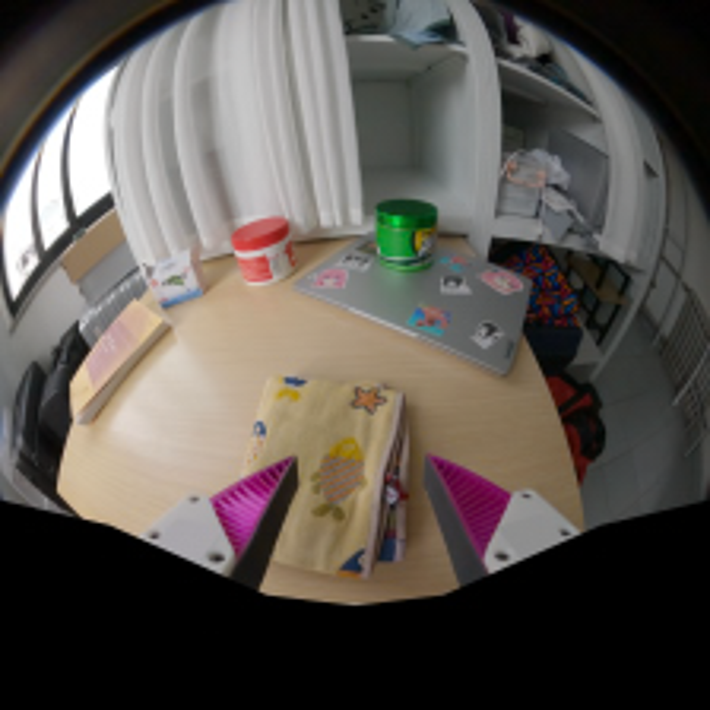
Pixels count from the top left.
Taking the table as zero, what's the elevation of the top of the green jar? 10.3 cm
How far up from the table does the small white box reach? 7.5 cm
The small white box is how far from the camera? 40.0 cm
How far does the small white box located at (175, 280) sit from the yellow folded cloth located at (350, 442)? 41.3 cm
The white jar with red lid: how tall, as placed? 8.8 cm
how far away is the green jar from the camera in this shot 34.1 cm
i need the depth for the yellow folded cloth 21.7 cm
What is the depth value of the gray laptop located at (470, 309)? 32.6 cm
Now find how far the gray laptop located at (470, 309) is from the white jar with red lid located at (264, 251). 30.2 cm
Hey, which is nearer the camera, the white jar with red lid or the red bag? the white jar with red lid
